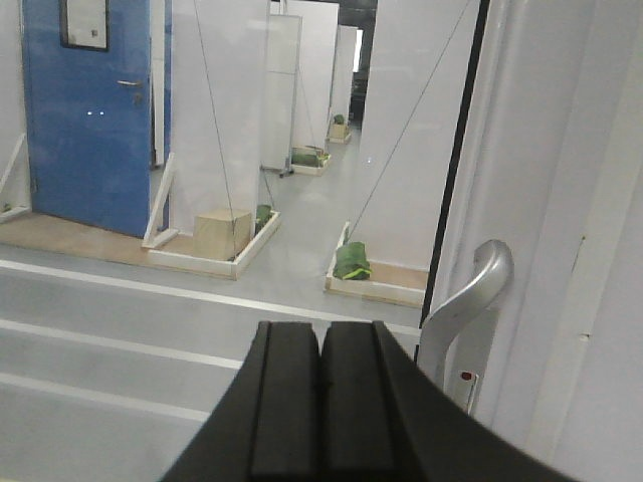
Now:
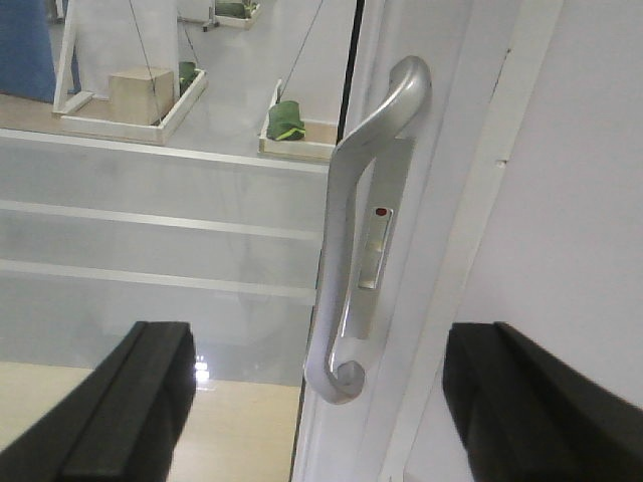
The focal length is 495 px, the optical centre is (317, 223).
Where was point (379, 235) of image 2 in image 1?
[463, 399]
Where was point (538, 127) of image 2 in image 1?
[617, 305]
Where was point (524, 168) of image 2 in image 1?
[607, 342]
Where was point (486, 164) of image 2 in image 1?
[569, 336]
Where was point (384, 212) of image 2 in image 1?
[469, 376]
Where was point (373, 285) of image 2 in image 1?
hidden
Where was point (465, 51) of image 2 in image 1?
[543, 238]
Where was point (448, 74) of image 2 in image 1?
[528, 256]
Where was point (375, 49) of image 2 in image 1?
[461, 233]
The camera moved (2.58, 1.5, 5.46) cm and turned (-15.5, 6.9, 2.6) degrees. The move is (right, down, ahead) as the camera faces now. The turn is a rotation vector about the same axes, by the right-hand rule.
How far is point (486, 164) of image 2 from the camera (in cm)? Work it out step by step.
In image 1: (569, 336)
Lens distortion: small
With the camera's turn undone = (569, 336) rotated by (15.5, -6.9, -2.6) degrees = (495, 188)
Parallax in y = 188 - 164 = 24 px
Pixels from centre = 188 - 223 = -35 px
Depth = (focal length · move down - pixels from centre · move ahead) / parallax = (495 · 1.5 - (-35) · 5.46) / 24 = (742.5 - (-191.1)) / 24 = 933.6 / 24 = 38.9 cm
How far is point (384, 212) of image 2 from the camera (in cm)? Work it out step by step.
In image 1: (469, 376)
Lens distortion: small
With the camera's turn undone = (469, 376) rotated by (15.5, -6.9, -2.6) degrees = (404, 230)
Parallax in x = 404 - 384 = 20 px
Pixels from centre = 404 - 317 = 87 px
Depth = (focal length · move right - pixels from centre · move ahead) / parallax = (495 · 2.58 - 87 · 5.46) / 20 = (1277.1 - 475.02) / 20 = 802.08 / 20 = 40.1 cm
